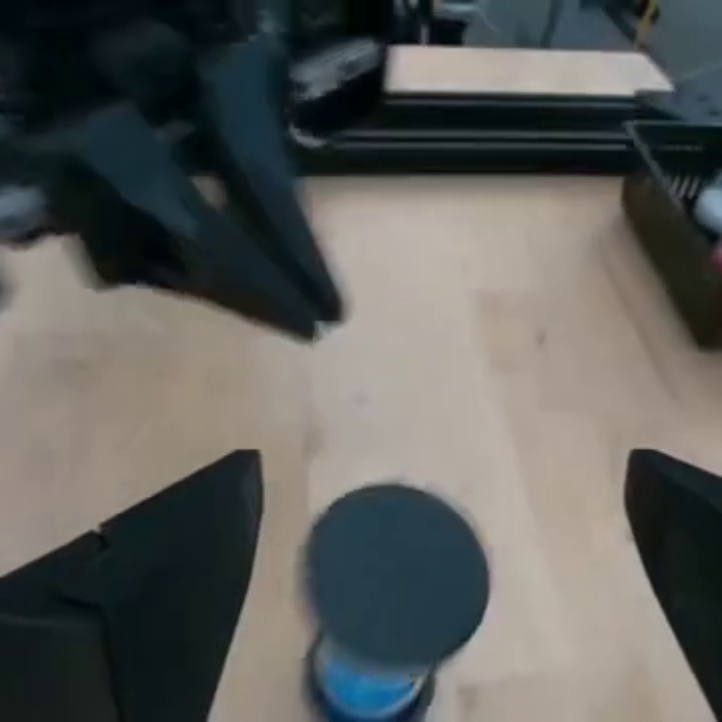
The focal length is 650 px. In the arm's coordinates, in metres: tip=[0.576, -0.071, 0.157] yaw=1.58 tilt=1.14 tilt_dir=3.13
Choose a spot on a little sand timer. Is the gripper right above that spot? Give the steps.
Little sand timer: pixel (394, 600)
Where the gripper would land: (419, 579)
Offset right in the picture ≈ -0.005 m
Offset up in the picture ≈ -0.004 m
Picture right, in the arm's axes = (cos(yaw), sin(yaw)) = (cos(1.58), sin(1.58)) = (-0.009, 1.000)
Picture up, in the arm's axes = (-sin(yaw), cos(yaw)) = (-1.000, -0.009)
Move = offset right × picture right + offset up × picture up = -0.005 × (-0.009, 1.000) + (-0.004) × (-1.000, -0.009) = (0.004, -0.005) m
Goal = tip + move = (0.576, -0.071) + (0.004, -0.005) = (0.580, -0.076) m
Distance to move = √(0.004² + (-0.005)²) = 0.006 m
Lined up (within 0.02 m)? 0.006 < 0.02, so yes
